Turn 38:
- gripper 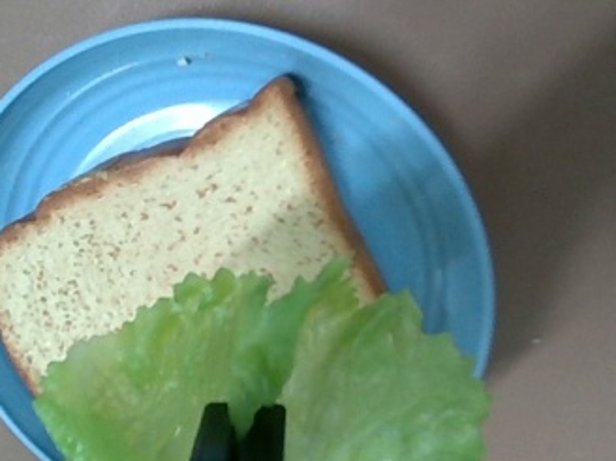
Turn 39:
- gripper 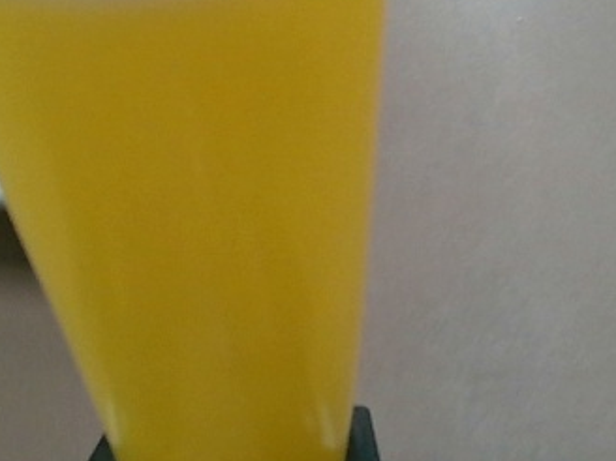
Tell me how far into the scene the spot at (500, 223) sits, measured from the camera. That's 21.1 cm.
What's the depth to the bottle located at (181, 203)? I'd estimate 6.5 cm.
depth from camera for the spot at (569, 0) It's about 27.2 cm away.
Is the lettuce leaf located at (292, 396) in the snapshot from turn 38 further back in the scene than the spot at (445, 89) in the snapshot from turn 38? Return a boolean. false
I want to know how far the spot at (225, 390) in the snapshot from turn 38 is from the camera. The depth is 16.1 cm.
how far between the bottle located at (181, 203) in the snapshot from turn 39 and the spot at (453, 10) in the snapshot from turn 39 Just about 23.7 cm.
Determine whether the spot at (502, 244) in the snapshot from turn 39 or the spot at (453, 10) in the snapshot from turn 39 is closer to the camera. The spot at (502, 244) in the snapshot from turn 39 is closer.
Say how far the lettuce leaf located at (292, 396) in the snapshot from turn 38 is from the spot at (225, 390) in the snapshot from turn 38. Looks like 1.5 cm.
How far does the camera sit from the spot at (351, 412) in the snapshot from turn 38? Its depth is about 16.7 cm.
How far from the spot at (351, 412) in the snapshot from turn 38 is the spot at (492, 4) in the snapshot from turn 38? I'd say 14.7 cm.
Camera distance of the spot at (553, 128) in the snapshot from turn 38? 25.2 cm.
